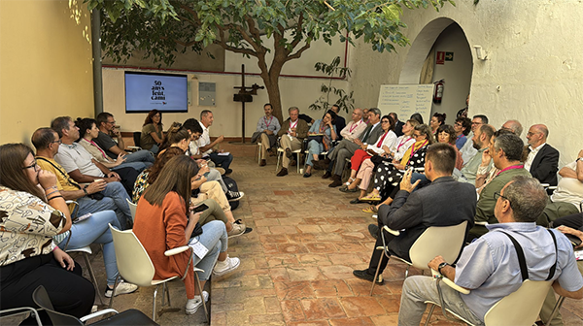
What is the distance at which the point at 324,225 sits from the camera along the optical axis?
15.1 ft

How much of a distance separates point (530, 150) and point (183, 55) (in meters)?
8.84

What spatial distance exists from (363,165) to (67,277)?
4415mm

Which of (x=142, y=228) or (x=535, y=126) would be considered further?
(x=535, y=126)

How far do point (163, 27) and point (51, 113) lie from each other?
16.6ft

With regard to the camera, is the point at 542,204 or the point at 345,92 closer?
the point at 542,204

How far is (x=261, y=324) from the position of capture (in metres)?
2.61

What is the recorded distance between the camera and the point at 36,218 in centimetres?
201

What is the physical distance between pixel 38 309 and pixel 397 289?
2.46 meters

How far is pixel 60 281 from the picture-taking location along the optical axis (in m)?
2.07

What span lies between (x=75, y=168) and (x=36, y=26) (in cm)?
134

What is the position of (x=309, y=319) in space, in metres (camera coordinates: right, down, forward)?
(0.12, 1.07, 2.67)

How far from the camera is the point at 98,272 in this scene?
332 cm

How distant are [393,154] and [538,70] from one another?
6.74ft

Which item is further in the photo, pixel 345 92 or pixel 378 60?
pixel 345 92

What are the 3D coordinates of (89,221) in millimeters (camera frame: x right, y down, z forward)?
(-1455, 424, 2830)

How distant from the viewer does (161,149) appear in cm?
425

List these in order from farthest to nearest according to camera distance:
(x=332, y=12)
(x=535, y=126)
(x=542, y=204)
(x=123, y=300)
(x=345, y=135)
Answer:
1. (x=345, y=135)
2. (x=332, y=12)
3. (x=535, y=126)
4. (x=123, y=300)
5. (x=542, y=204)

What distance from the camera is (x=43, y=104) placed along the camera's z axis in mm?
3764

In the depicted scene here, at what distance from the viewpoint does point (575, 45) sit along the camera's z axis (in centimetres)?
429

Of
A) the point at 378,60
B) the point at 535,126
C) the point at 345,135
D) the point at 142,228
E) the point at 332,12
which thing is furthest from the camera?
the point at 378,60

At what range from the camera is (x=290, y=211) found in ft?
16.6

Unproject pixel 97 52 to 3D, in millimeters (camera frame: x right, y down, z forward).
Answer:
(-2869, -1632, 5805)
